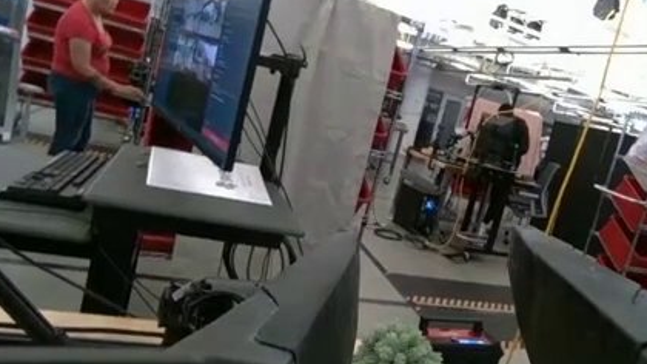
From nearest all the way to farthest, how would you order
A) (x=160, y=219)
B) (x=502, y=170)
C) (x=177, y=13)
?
(x=160, y=219), (x=177, y=13), (x=502, y=170)

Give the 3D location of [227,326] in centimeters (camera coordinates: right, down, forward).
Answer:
(-1.2, 1.9, 6.8)

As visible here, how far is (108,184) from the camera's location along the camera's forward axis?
1.117m

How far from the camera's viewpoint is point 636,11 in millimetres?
3873

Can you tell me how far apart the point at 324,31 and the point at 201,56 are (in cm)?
113.6

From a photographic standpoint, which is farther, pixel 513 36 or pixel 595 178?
pixel 513 36

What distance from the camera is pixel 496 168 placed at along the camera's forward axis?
451.9 cm

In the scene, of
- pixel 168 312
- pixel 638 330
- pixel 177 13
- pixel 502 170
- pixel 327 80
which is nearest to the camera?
pixel 638 330

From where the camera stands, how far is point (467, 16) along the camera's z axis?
4.888 metres

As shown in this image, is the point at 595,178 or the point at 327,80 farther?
the point at 595,178

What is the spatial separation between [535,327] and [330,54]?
229.3cm

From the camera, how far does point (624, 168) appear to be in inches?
146.48

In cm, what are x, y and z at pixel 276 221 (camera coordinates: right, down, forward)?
(-10.2, 8.9, 116.2)

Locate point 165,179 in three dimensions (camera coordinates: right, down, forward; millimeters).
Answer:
(-364, -7, 1222)

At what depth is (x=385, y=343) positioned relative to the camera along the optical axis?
745 millimetres

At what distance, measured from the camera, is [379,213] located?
520.6 centimetres

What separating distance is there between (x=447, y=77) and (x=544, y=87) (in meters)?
1.025

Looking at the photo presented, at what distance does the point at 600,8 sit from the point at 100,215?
4.474 metres

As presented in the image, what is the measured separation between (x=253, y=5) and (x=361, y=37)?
4.611 ft

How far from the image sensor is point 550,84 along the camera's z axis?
16.030 ft

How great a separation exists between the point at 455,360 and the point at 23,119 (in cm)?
352.5

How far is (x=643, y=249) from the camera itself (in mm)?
3426

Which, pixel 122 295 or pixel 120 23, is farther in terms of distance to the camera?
pixel 120 23
